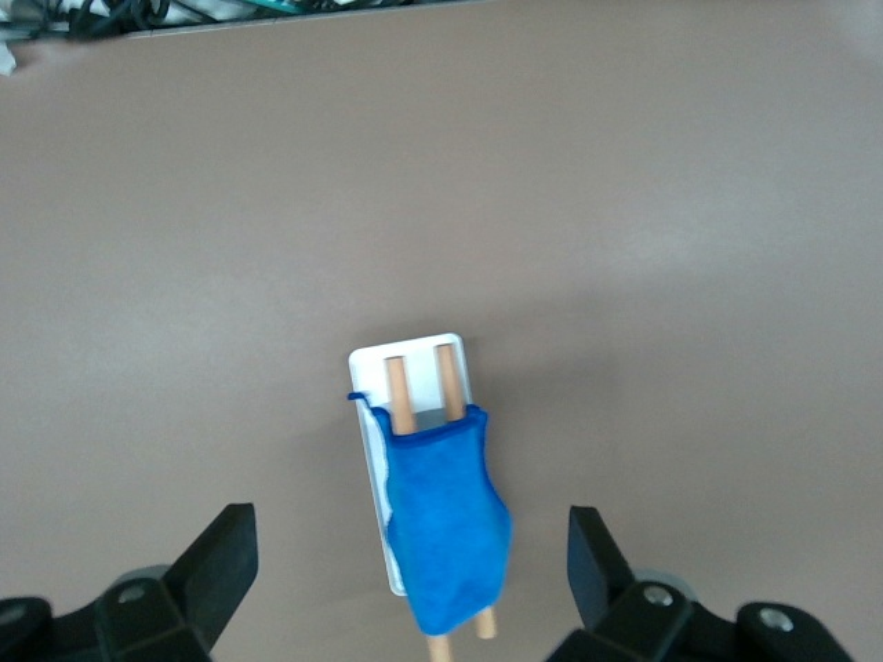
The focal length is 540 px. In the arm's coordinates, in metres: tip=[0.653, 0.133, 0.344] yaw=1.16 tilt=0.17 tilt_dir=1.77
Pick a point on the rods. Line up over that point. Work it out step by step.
Rods: at (396, 385)
Where the gripper would land: (387, 425)
Gap right in the picture ≈ 0.006 m
Gap up in the picture ≈ 0.031 m
Picture right, in the arm's axes = (cos(yaw), sin(yaw)) = (cos(1.16), sin(1.16)) = (0.399, 0.917)
Picture up, in the arm's axes = (-sin(yaw), cos(yaw)) = (-0.917, 0.399)
Move = gap right · picture right + gap up · picture up = 0.006 · (0.399, 0.917) + 0.031 · (-0.917, 0.399) = (-0.026, 0.018) m
Target = tip + move = (0.653, 0.133) + (-0.026, 0.018) = (0.627, 0.151) m
Length of the move = √((-0.026)² + 0.018²) = 0.032 m
Already lined up (within 0.02 m)? 0.032 ≥ 0.02, so no
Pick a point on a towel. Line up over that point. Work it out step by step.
Towel: at (444, 519)
Where the gripper would land: (387, 425)
Gap right in the picture ≈ 0.041 m
Gap up in the picture ≈ -0.068 m
Picture right, in the arm's axes = (cos(yaw), sin(yaw)) = (cos(1.16), sin(1.16)) = (0.399, 0.917)
Picture up, in the arm's axes = (-sin(yaw), cos(yaw)) = (-0.917, 0.399)
Move = gap right · picture right + gap up · picture up = 0.041 · (0.399, 0.917) + (-0.068) · (-0.917, 0.399) = (0.079, 0.010) m
Target = tip + move = (0.653, 0.133) + (0.079, 0.010) = (0.732, 0.143) m
Length of the move = √(0.079² + 0.010²) = 0.080 m
Already lined up (within 0.02 m)? 0.080 ≥ 0.02, so no
